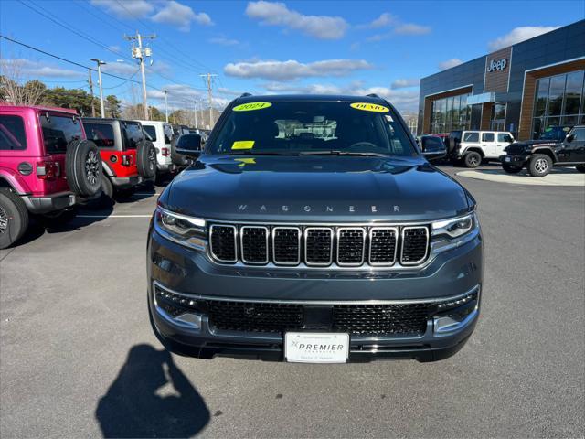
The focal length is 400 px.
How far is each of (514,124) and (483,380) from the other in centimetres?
3381

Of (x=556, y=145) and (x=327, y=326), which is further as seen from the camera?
(x=556, y=145)

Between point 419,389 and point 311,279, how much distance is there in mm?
1233

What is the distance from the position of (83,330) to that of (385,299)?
2619mm

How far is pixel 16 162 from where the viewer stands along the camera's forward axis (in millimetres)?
5637

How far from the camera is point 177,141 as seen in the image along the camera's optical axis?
3.84 metres

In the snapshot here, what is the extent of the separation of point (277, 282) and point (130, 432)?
1.21m

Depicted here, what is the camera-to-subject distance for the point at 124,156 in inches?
357

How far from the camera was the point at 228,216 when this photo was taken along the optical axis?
6.64 ft

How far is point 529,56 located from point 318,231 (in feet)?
113

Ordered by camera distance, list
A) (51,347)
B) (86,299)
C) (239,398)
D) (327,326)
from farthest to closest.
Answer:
(86,299), (51,347), (239,398), (327,326)

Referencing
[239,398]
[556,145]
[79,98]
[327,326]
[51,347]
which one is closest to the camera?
[327,326]

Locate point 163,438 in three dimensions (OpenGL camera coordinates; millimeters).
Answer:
(-701, -1186, -2141)

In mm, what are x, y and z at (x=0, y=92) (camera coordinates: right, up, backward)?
(-14273, 6187, -19312)

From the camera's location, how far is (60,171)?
6.13 metres

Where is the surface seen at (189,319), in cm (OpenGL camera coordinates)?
(-54, -53, -209)

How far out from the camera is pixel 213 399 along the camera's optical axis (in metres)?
2.45

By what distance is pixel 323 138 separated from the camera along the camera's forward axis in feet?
11.0

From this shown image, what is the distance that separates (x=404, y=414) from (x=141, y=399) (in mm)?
1603

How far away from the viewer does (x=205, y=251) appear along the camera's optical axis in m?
2.07

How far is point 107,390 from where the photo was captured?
2.53m

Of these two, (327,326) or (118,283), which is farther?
(118,283)

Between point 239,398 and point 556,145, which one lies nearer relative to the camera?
point 239,398
